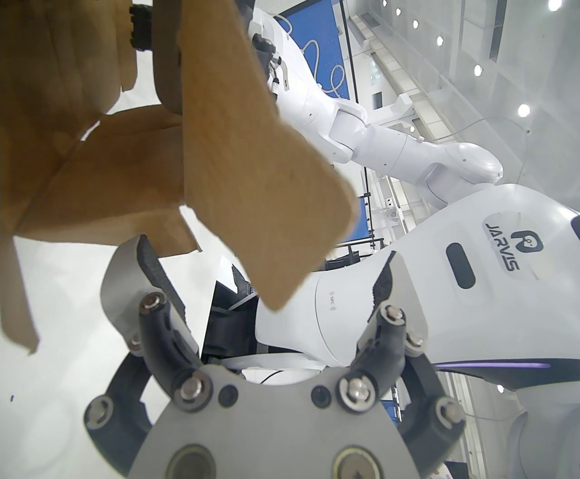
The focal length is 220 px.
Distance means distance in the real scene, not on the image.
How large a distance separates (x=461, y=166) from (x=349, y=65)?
2.888m

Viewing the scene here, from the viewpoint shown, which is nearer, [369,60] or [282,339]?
[282,339]

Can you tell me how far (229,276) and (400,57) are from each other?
644.7 centimetres

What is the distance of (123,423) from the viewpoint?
0.192 feet

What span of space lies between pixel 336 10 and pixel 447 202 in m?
2.885

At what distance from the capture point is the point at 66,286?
199 mm

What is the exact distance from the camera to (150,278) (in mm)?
90

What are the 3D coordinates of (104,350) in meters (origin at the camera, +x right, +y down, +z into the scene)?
(-0.185, 0.115, 0.221)

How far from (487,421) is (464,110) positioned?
214.15 inches

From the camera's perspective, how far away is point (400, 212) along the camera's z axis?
4848 millimetres

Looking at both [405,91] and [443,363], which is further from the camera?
[405,91]

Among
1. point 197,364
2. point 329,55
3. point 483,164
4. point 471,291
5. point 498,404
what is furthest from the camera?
point 498,404

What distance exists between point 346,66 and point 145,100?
3031 millimetres

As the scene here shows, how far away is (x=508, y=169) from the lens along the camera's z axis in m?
3.018

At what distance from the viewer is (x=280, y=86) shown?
0.251 metres

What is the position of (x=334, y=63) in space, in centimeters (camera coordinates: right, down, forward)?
(64.9, -204.1, 237.2)

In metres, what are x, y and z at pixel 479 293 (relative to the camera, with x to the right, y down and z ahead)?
(0.257, 0.063, 0.262)

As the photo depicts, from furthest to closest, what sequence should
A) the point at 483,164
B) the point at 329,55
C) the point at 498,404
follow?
1. the point at 498,404
2. the point at 329,55
3. the point at 483,164

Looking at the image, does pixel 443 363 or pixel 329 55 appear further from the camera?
pixel 329 55

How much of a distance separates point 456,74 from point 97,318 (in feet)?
18.492

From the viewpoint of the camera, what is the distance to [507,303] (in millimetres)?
237

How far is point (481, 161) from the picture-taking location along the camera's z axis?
380mm

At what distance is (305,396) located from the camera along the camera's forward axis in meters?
0.056
